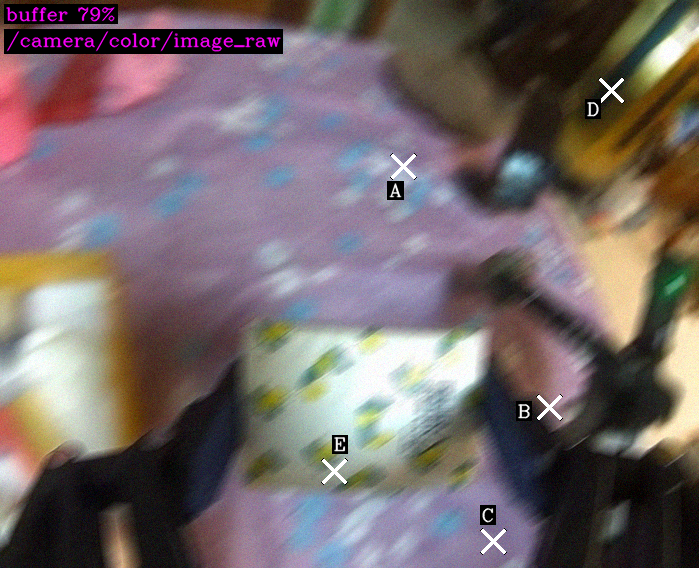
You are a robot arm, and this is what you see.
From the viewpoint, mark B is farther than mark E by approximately 0.25m.
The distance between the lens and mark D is 1.47m.
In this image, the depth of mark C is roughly 0.25m.
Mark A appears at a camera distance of 0.44m.
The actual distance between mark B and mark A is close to 0.33m.
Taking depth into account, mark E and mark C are 0.27m apart.
